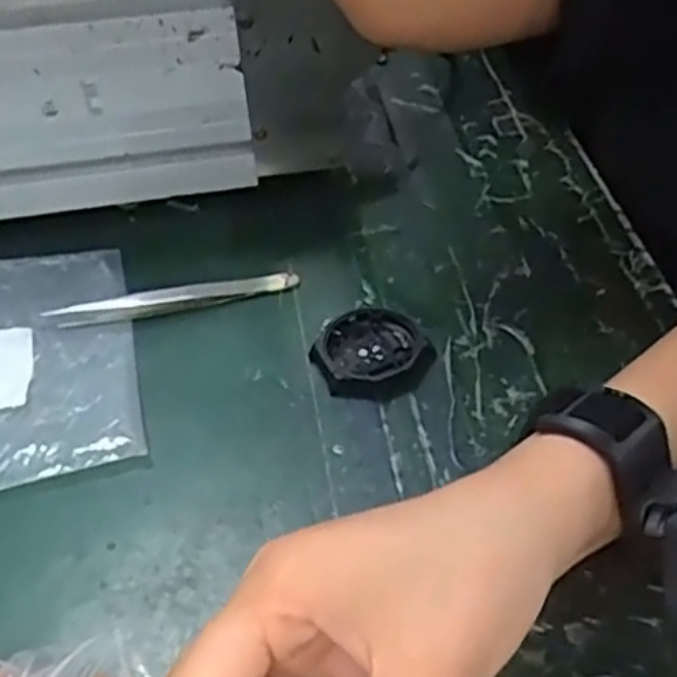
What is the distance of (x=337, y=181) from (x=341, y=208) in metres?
0.019

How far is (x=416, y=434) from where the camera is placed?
14.53 inches

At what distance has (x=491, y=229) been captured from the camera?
0.464m

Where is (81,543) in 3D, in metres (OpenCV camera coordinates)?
(-0.105, 0.084, 0.342)

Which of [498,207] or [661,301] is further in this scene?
[498,207]

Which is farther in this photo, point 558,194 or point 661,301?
point 558,194

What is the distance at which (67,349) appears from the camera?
41.7 cm

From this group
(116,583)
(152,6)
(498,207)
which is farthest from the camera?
(498,207)

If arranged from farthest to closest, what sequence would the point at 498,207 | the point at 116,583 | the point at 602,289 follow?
the point at 498,207 > the point at 602,289 > the point at 116,583

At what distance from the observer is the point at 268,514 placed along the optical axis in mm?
347

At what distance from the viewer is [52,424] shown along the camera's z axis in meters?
0.380

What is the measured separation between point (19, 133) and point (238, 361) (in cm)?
15.6

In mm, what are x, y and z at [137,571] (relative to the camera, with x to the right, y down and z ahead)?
(-80, 93, 332)

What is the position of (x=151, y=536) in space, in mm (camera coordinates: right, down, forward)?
(-77, 82, 343)

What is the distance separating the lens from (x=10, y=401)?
0.397m

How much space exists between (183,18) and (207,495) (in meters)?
0.217

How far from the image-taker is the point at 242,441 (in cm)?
37.7

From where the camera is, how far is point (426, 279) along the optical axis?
44.0 cm

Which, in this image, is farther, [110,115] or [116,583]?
[110,115]

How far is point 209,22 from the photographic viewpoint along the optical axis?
0.391m

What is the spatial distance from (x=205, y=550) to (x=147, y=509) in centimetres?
3.5

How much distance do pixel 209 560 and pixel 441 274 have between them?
19.7 centimetres

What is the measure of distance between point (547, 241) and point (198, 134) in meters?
0.195
